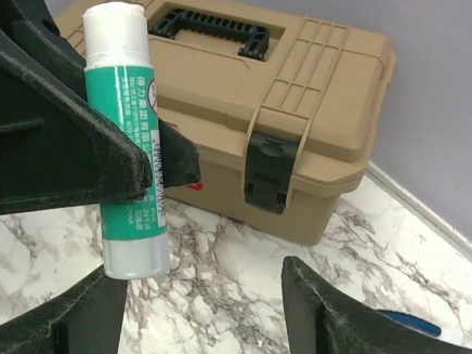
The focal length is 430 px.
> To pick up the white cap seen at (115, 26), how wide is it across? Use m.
0.017
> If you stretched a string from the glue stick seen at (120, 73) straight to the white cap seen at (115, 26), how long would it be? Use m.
0.012
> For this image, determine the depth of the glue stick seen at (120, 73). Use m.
0.113
